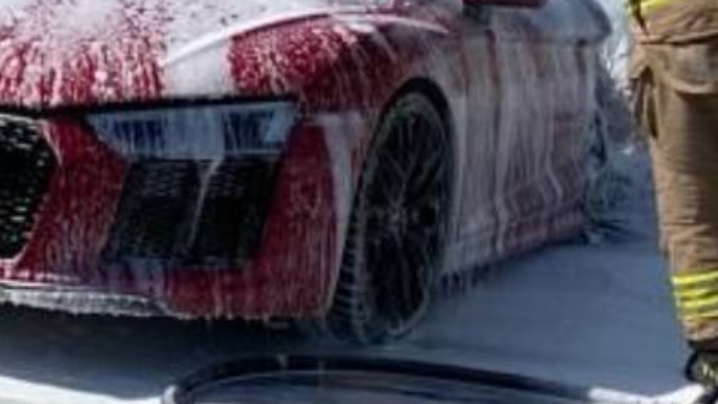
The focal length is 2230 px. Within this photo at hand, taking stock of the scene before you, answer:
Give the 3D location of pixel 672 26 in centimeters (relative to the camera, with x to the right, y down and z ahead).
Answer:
(73, -41, 525)

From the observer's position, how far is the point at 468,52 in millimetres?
6195

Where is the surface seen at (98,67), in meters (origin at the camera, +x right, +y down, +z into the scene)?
(-0.61, -0.32, 5.23)

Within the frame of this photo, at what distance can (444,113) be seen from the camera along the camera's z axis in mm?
6022

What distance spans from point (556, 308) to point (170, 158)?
1657 mm

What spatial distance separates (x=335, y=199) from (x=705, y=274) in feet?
2.96

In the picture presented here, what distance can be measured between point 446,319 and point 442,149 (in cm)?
51

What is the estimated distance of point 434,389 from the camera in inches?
218

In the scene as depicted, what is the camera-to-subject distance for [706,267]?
5.39 meters

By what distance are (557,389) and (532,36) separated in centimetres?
157

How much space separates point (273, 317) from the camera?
17.6 ft

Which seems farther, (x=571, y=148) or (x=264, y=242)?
(x=571, y=148)

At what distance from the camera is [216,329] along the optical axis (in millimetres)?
5866

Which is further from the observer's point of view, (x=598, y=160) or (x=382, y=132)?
(x=598, y=160)

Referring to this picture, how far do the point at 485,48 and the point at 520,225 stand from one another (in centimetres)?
63

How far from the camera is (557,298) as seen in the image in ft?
21.5

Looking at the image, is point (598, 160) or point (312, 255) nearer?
point (312, 255)

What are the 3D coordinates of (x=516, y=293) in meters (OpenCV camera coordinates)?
(0.46, 0.27, 6.60)

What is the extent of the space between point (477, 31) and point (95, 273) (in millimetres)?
1603

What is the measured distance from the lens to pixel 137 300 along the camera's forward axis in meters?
5.19

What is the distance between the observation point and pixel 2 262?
519 centimetres
